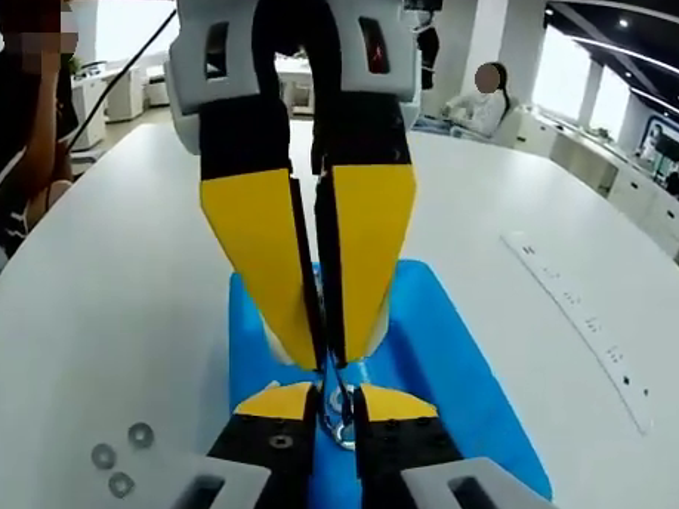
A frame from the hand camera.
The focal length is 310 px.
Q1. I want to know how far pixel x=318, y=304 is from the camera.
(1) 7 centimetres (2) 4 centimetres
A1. 1

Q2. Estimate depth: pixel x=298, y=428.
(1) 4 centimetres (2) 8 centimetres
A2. 2

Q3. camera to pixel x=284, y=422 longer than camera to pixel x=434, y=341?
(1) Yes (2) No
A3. 2

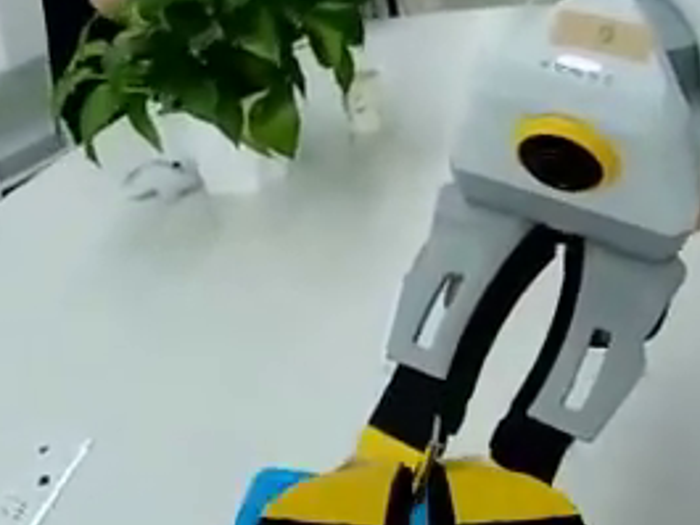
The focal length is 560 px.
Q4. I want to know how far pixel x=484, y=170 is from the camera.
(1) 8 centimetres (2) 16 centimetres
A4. 2

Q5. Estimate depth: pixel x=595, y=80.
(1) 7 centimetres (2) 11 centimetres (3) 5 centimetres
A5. 2

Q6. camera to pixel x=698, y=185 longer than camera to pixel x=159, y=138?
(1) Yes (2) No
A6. 2

